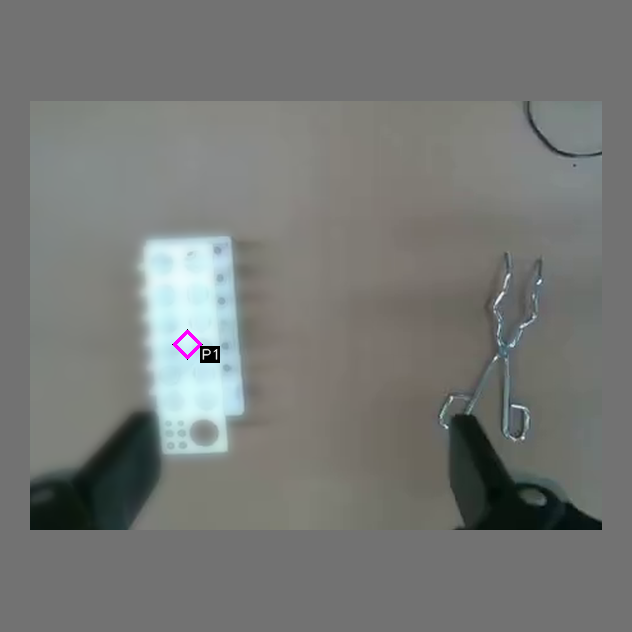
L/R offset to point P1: Left: 148 mm
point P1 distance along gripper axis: 340 mm
